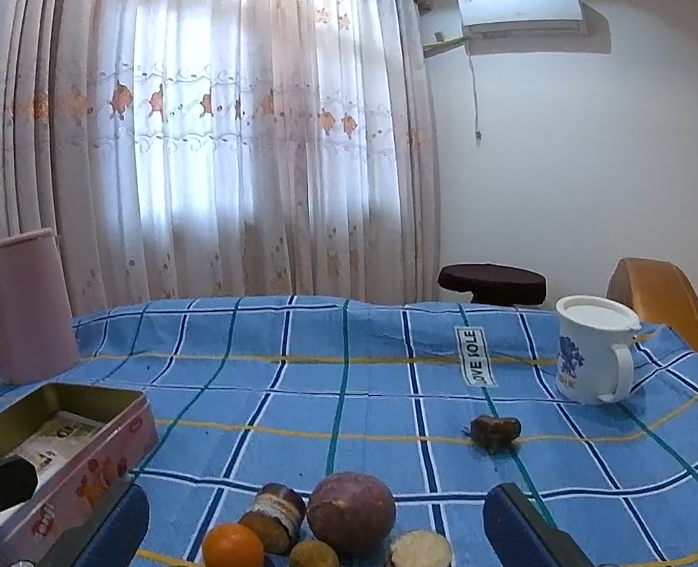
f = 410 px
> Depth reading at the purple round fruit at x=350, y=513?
0.189 m
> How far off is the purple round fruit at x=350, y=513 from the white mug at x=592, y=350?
0.303 m
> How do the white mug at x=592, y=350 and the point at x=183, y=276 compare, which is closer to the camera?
The white mug at x=592, y=350
